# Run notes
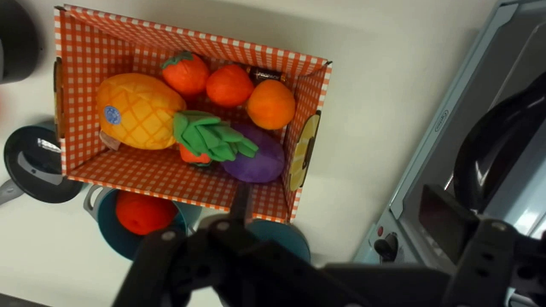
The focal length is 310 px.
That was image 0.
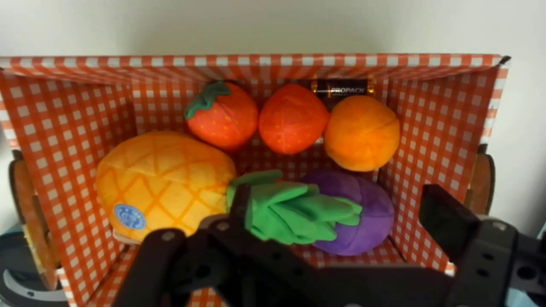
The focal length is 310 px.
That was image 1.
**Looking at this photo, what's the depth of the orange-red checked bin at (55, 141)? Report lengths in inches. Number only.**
7.6

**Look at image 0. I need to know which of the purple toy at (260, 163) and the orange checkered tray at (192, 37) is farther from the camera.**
purple toy

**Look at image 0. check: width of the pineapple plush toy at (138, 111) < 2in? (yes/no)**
no

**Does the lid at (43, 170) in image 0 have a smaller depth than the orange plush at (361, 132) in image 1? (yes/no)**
no

